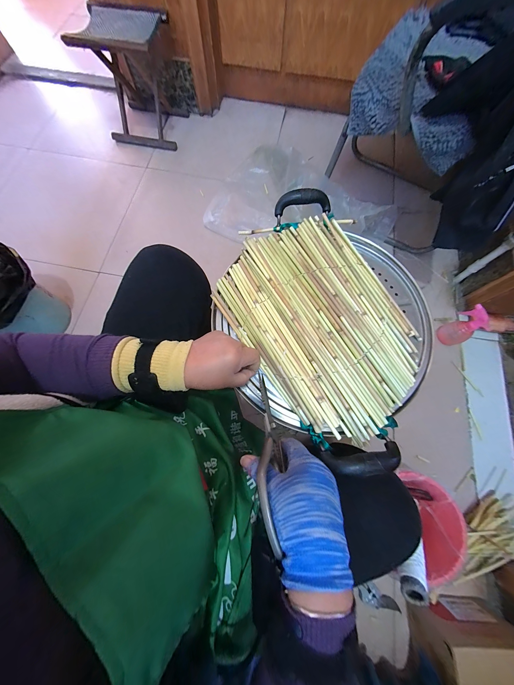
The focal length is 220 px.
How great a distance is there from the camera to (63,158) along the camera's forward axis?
44.72 inches

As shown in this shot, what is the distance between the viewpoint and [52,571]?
14.2cm

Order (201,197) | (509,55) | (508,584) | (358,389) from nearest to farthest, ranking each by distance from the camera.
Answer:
(358,389), (509,55), (508,584), (201,197)

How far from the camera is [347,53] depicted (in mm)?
1046

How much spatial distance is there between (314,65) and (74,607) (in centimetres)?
183.6

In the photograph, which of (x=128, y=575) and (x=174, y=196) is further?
(x=174, y=196)

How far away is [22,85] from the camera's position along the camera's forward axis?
1.314 metres

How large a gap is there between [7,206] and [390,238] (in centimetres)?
180.9

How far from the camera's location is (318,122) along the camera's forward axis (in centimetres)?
117.9

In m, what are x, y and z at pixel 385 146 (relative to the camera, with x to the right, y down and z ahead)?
(0.588, -0.895, 1.019)

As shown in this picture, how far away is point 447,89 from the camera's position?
0.519 meters

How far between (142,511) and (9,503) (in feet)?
0.288

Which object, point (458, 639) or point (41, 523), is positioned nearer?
point (41, 523)

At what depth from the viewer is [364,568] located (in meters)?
0.282

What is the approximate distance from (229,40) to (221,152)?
18.81 inches

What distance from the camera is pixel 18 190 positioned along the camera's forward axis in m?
1.096

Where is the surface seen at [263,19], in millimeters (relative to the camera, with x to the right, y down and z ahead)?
(30, -1440, 995)

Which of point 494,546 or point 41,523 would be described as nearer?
point 41,523

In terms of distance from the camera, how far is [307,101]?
122.5 centimetres

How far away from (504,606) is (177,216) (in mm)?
1712

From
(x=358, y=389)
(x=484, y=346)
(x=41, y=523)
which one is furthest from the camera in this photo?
(x=484, y=346)

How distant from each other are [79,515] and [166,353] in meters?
0.163

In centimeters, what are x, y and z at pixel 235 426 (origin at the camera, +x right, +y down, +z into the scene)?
(-4.7, 18.7, 49.3)
